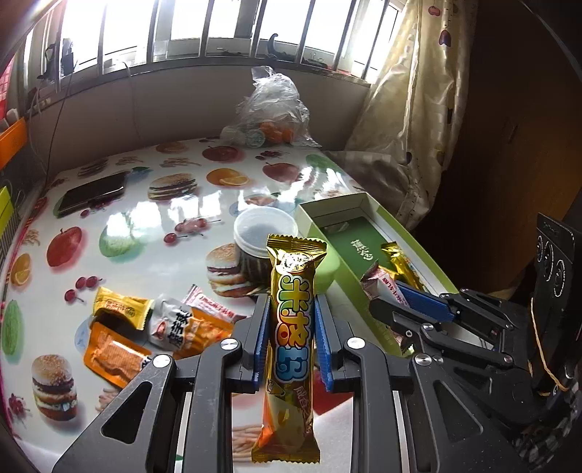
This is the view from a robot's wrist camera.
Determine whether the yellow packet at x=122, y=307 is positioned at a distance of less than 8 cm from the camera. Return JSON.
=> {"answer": false}
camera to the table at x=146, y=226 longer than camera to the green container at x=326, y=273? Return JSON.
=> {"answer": true}
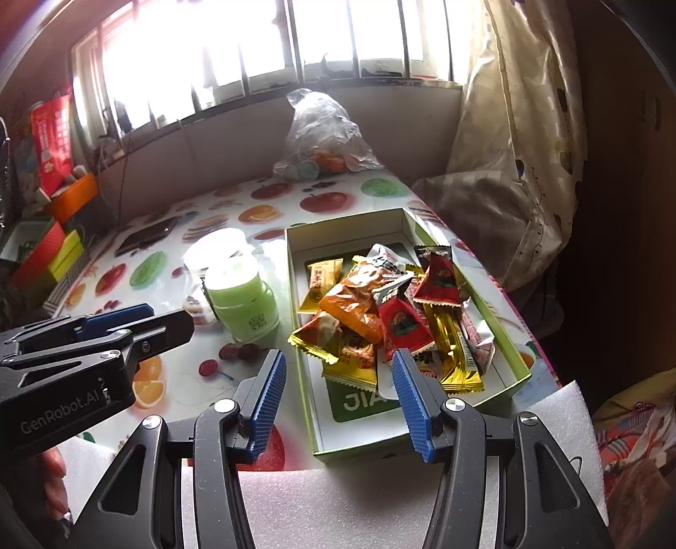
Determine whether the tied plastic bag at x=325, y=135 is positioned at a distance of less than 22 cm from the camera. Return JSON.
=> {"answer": false}
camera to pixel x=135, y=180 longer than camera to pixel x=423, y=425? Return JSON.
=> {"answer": true}
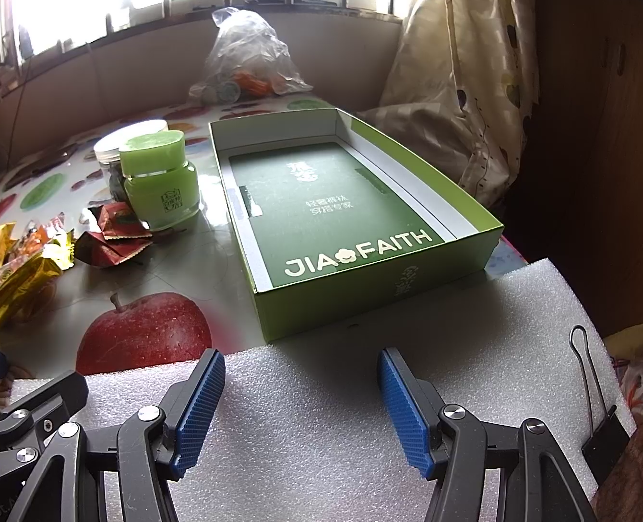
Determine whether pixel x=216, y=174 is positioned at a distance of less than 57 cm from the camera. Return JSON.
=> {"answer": true}
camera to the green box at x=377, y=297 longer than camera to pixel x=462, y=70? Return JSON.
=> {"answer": false}
